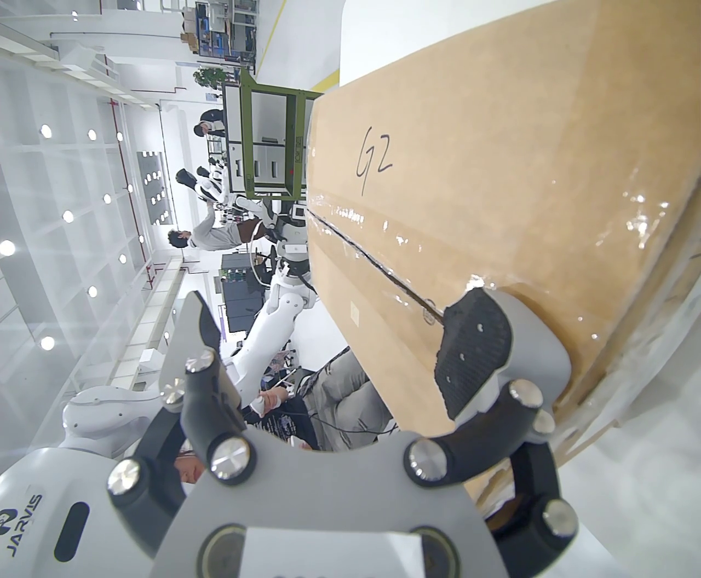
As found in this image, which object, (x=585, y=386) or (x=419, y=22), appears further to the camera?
(x=419, y=22)

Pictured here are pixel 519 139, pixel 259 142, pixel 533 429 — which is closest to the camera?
pixel 533 429

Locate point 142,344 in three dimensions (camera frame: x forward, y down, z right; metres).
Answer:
(5.032, 1.211, -3.820)

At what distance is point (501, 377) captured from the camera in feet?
0.228

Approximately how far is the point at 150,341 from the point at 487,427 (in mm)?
6376

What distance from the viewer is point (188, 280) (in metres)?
5.779

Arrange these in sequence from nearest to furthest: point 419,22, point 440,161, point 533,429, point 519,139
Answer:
point 533,429, point 519,139, point 440,161, point 419,22

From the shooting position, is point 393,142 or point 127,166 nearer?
point 393,142

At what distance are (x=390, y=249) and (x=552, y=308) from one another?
0.098m

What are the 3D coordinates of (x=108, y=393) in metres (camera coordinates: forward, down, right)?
(0.492, 0.218, -0.446)

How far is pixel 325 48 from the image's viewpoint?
2256 millimetres

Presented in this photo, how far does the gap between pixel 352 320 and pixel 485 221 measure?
175mm

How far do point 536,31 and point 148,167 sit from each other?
728.8 cm

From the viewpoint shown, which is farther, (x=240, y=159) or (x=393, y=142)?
(x=240, y=159)

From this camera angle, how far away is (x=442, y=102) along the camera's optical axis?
0.117 m

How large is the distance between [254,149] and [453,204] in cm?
200.1

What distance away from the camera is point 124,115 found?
5171mm

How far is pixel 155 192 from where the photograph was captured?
18.791 feet

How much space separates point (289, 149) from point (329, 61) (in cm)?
113.8

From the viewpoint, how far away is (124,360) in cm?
476.5

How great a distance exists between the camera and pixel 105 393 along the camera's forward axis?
1.618ft

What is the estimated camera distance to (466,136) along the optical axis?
10.9cm

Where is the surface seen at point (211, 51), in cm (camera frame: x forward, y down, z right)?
(446.9, -420.3, -228.8)
